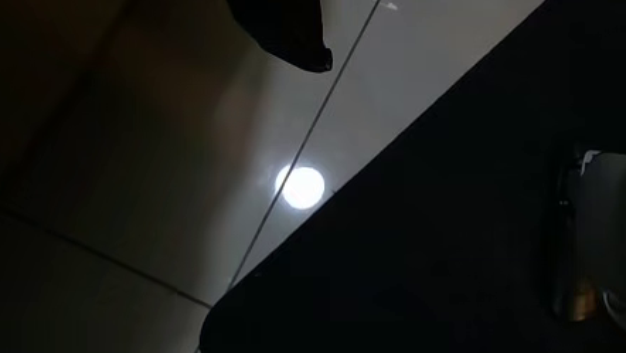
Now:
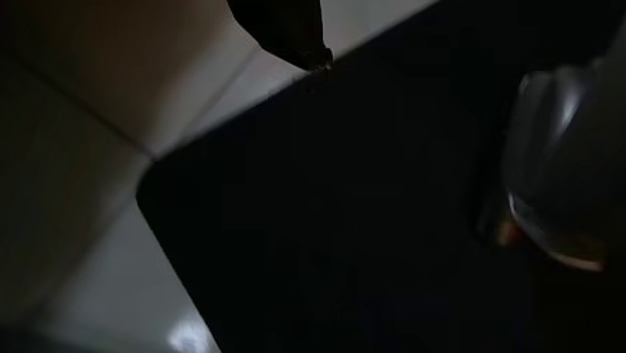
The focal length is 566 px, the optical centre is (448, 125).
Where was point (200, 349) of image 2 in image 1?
out of view
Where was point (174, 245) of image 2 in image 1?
out of view
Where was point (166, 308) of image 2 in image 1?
out of view
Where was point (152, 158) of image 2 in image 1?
[208, 306]
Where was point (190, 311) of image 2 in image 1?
out of view
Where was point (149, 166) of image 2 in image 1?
[206, 315]
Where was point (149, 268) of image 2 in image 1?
out of view
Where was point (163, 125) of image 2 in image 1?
[213, 270]
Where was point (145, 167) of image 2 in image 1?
[203, 318]
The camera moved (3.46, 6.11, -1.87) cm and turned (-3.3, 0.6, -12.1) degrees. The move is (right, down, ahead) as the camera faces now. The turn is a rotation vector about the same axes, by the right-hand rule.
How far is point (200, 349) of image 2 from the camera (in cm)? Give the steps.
Same point in image 1: out of view, so can't triangulate
Estimated depth ≈ 55.1 cm
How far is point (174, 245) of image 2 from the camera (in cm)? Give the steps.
Same point in image 1: out of view, so can't triangulate
Estimated depth ≈ 57.2 cm
